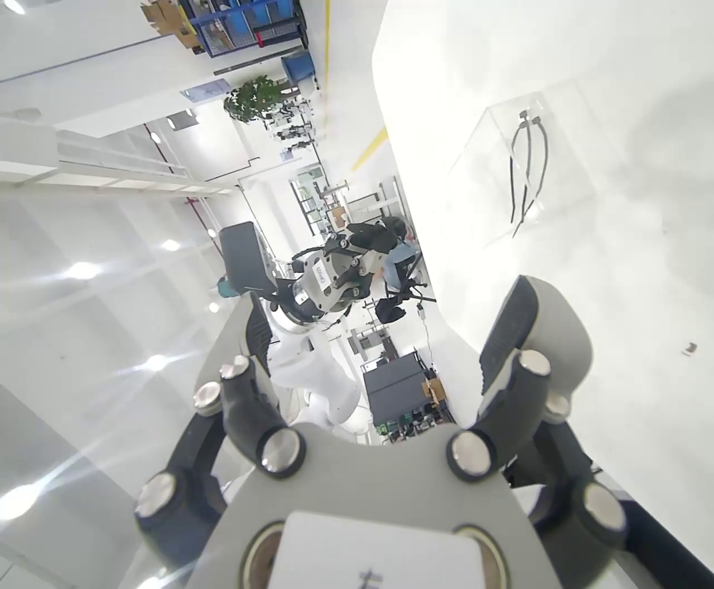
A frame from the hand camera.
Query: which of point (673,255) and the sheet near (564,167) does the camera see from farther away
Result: the sheet near (564,167)
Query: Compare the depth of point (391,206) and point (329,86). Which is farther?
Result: point (329,86)
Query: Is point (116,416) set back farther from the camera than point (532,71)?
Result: yes
